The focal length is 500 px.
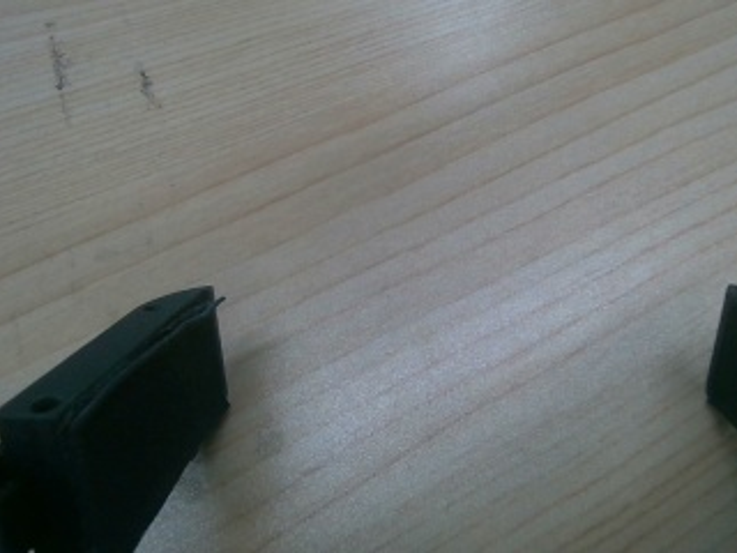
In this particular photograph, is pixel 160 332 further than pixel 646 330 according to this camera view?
No

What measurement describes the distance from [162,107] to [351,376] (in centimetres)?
9.0

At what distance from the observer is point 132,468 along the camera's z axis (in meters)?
0.07

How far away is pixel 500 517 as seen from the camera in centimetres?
8.6

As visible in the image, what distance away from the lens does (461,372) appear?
9.8cm

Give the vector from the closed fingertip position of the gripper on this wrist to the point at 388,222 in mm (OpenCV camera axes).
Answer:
(-15, -20, 2)

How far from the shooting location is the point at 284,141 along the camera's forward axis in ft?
0.42

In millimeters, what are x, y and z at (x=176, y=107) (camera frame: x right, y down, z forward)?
(-50, -44, 136)

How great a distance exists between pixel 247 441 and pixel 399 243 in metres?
0.05

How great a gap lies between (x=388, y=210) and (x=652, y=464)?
7.5cm

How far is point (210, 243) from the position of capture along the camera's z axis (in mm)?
116

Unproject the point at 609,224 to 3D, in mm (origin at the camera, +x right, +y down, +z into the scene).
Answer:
(55, -12, 109)

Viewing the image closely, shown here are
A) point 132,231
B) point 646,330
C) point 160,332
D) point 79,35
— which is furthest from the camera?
point 79,35

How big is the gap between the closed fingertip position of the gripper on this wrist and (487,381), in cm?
2.1

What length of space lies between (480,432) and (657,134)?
87 mm

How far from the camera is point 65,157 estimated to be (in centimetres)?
13.1

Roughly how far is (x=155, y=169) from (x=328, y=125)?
0.143 feet

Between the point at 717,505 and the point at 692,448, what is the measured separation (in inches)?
0.40

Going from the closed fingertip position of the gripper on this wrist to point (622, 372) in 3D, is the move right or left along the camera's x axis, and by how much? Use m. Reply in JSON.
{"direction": "right", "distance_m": 0.031}

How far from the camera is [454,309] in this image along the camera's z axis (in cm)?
10.4

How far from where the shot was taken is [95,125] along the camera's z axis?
13.5 centimetres

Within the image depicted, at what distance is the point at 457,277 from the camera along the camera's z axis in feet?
0.35

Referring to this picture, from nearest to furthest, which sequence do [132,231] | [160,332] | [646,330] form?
[160,332] → [646,330] → [132,231]

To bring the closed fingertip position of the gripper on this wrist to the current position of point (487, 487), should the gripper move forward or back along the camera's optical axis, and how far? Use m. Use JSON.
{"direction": "back", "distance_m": 0.024}

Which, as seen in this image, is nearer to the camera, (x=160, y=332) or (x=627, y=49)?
(x=160, y=332)

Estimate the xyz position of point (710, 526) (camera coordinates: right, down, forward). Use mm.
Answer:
(60, 44, 82)
